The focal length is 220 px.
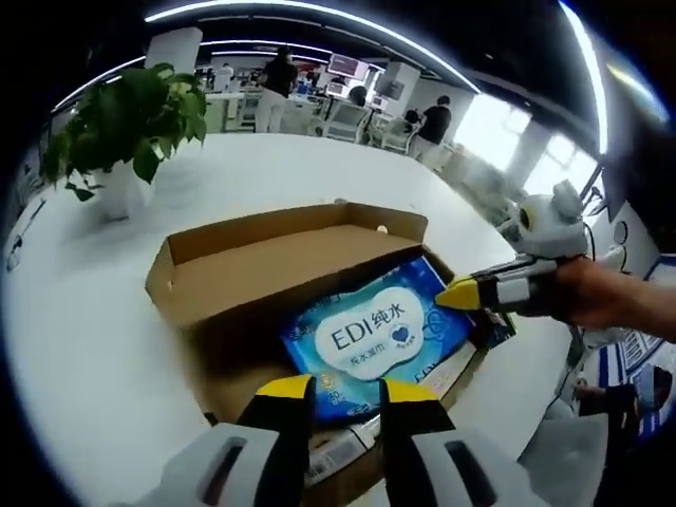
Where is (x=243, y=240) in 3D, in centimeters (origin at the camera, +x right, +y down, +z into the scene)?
(-14.3, -4.7, 27.8)

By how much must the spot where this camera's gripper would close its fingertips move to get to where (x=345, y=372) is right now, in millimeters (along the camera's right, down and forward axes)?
(1, 31, 48)

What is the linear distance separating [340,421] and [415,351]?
0.304ft

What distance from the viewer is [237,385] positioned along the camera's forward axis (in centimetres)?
17.8

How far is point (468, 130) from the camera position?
356.9cm

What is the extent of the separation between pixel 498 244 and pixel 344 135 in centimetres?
232.9

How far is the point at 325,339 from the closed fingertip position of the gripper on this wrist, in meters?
0.063

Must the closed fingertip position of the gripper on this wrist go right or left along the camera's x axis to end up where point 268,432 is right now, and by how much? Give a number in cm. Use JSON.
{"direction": "left", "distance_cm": 2.4}

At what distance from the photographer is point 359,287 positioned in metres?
0.218

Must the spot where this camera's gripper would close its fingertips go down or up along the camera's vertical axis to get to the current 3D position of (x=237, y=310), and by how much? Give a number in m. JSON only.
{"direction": "up", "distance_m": 0.024}

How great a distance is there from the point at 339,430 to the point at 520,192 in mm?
4733

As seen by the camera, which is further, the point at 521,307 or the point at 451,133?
the point at 451,133

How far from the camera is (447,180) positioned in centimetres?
399.8

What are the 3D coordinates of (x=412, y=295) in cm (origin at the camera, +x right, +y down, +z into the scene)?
(6.5, 2.1, 21.8)

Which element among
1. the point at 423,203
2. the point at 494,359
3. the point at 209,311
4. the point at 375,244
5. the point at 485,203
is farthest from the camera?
the point at 485,203

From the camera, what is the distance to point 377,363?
0.584 feet

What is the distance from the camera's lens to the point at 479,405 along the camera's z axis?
23.5cm

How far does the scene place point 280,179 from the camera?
47.4 cm

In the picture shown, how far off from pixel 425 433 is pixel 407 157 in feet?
3.996

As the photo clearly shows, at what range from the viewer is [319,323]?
19.2cm

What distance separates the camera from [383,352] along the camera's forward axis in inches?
7.24

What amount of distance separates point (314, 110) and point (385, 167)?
7.528 feet

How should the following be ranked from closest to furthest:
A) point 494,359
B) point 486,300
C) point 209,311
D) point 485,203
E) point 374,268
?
point 209,311, point 486,300, point 374,268, point 494,359, point 485,203

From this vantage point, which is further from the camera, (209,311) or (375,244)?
(375,244)

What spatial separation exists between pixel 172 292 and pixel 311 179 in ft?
1.451

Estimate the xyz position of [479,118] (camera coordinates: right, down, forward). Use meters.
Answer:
(2.825, -3.357, 3.279)
